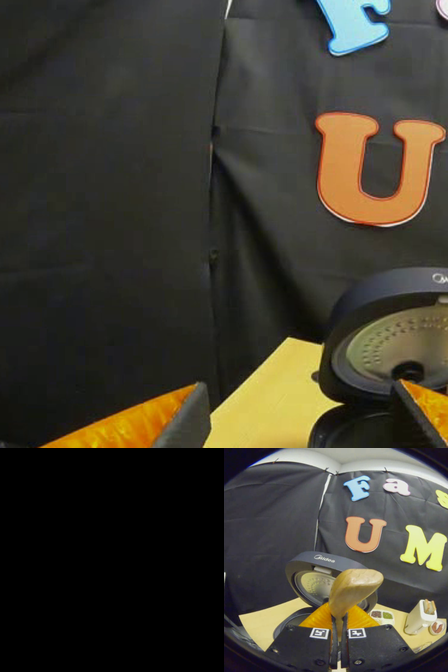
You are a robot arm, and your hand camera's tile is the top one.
Which is nearer in depth, the spot at pixel (79,272) or the open rice cooker at pixel (378,425)?
Answer:
the open rice cooker at pixel (378,425)
What is the depth value of the spot at pixel (394,181)?
Answer:
81.1 centimeters
Quick one: the spot at pixel (58,194) or the spot at pixel (319,435), which is farther out from the camera?
Answer:
the spot at pixel (58,194)
farther from camera: the spot at pixel (261,322) than the spot at pixel (408,49)?
Answer:
yes
